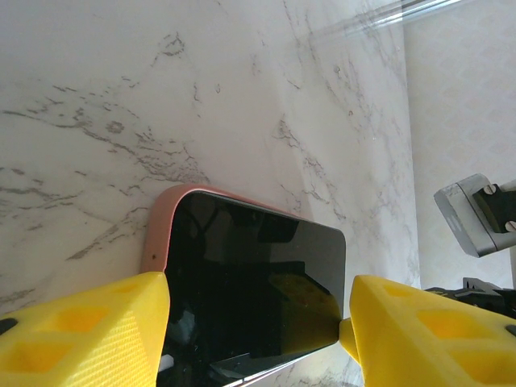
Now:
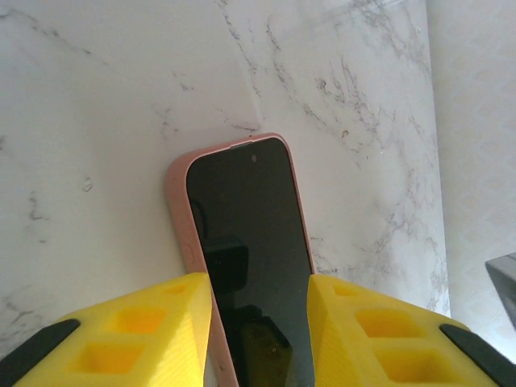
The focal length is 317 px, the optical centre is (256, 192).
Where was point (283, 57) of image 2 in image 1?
[314, 41]
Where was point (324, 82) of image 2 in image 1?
[338, 68]
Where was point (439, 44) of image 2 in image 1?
[414, 65]
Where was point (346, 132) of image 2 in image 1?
[351, 112]
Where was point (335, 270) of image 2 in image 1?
[344, 217]
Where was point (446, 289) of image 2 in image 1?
[418, 275]
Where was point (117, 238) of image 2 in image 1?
[231, 130]
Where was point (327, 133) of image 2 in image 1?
[340, 108]
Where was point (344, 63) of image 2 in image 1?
[350, 59]
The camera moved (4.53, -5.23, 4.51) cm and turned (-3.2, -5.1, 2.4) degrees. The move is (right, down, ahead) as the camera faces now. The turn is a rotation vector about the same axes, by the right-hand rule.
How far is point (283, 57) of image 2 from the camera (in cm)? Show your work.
In image 1: (314, 41)
Lens distortion: small
Without the rotation = (314, 41) rotated by (3.2, 5.1, -2.4) degrees = (339, 12)
Shift in x = 339 − 283 = 56 px
Pixels from centre = 339 − 256 = 83 px
Depth = (focal length × move right − pixels from centre × move ahead) / shift = (317 × 4.53 − 83 × 4.51) / 56 = (1436.01 − 374.33) / 56 = 1061.68 / 56 = 19.0 cm
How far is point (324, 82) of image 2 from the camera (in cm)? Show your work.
In image 1: (338, 68)
Lens distortion: small
Without the rotation = (338, 68) rotated by (3.2, 5.1, -2.4) degrees = (365, 39)
Shift in y = 39 − 82 = -43 px
Pixels from centre = 39 − 192 = -153 px
Depth = (focal length × move down − pixels from centre × move ahead) / shift = (317 × (-5.23) − (-153) × 4.51) / (-43) = (-1657.91 − (-690.03)) / (-43) = -967.88 / (-43) = 22.5 cm
